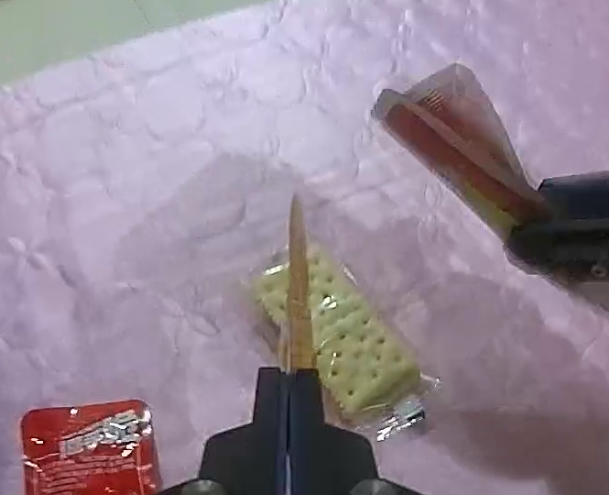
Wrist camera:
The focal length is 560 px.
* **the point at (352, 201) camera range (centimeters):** 31.0
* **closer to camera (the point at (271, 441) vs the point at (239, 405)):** point at (271, 441)
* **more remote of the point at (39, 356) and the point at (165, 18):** point at (165, 18)
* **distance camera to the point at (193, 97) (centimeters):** 35.5
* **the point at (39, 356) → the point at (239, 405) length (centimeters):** 10.2
